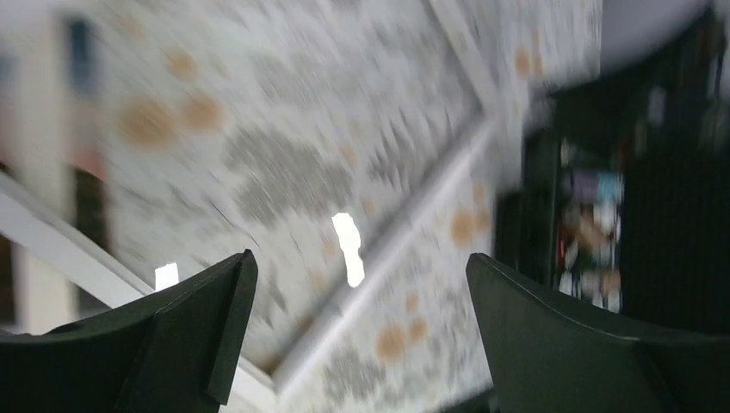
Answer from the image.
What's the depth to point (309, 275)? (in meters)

0.360m.

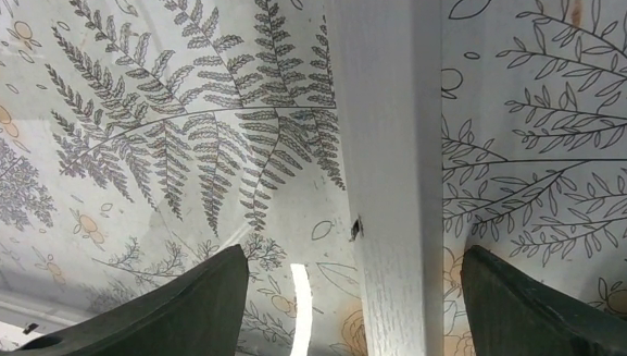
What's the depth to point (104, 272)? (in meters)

0.252m.

